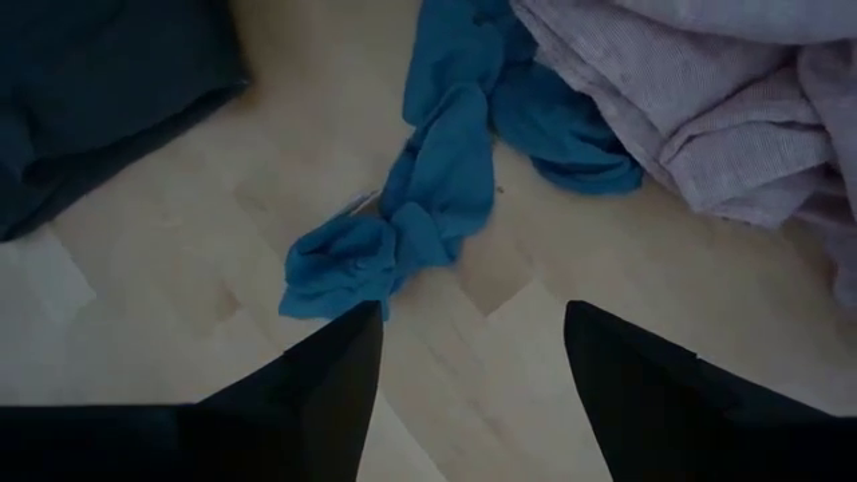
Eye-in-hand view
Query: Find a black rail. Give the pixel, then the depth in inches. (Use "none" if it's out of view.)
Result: none
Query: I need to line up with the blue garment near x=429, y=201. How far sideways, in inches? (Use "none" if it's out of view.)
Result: 0.5 inches to the left
